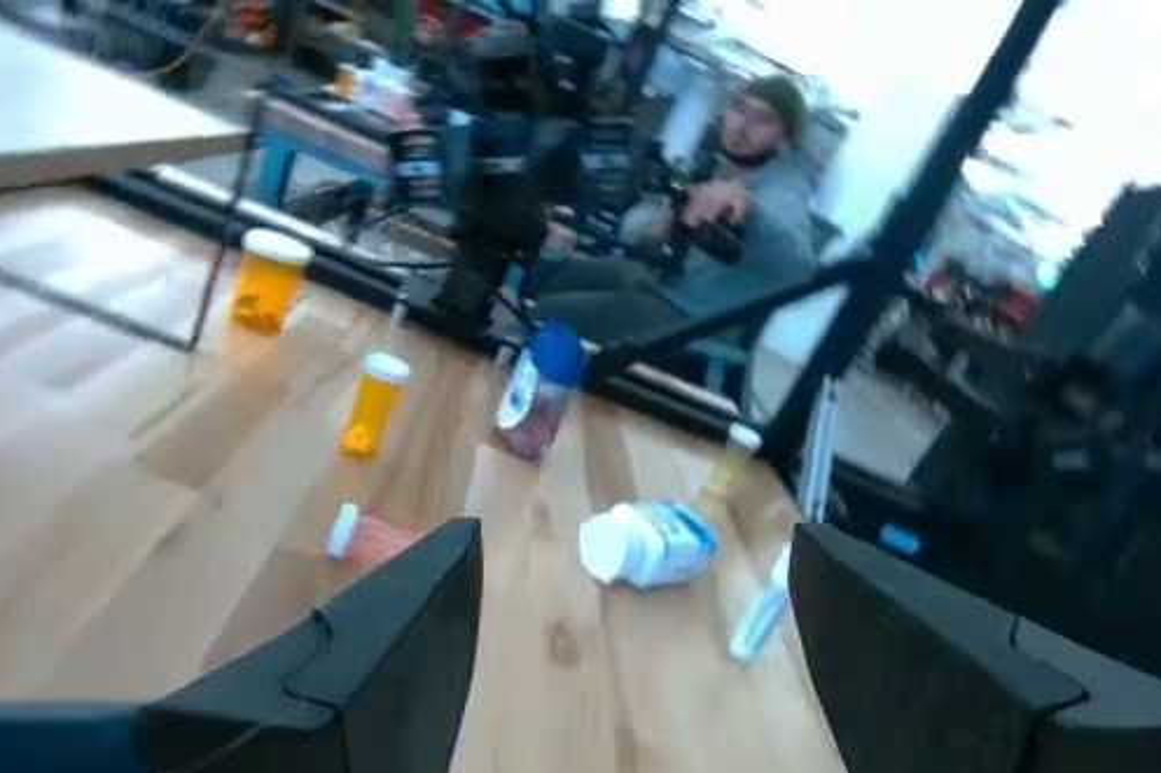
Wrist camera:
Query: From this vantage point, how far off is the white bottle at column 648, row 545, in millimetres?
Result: Somewhere near 463 millimetres.
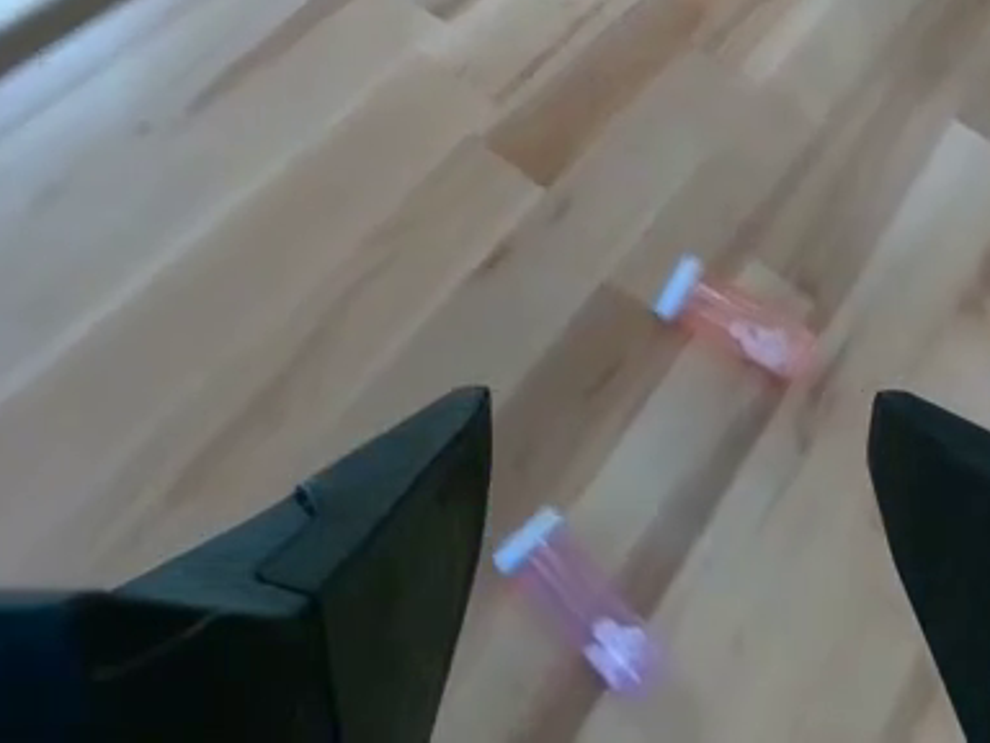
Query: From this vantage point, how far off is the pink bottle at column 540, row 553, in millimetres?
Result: Somewhere near 293 millimetres.
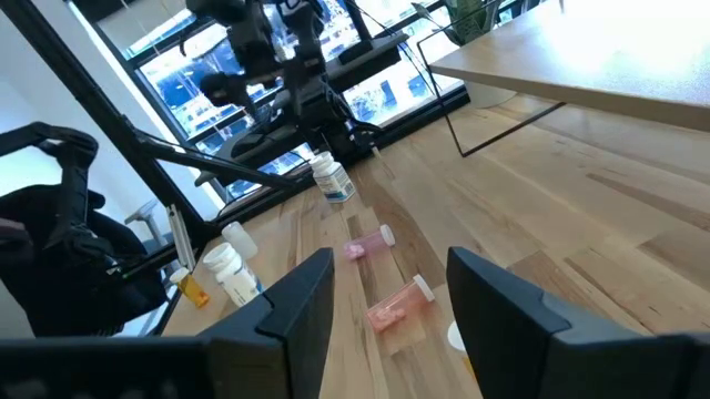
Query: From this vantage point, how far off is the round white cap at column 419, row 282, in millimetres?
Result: Somewhere near 337 millimetres.
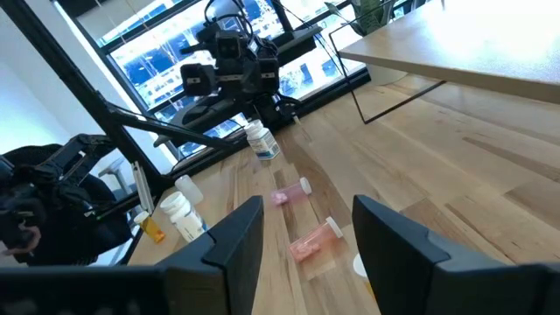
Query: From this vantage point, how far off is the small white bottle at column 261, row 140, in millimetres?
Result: Somewhere near 591 millimetres.
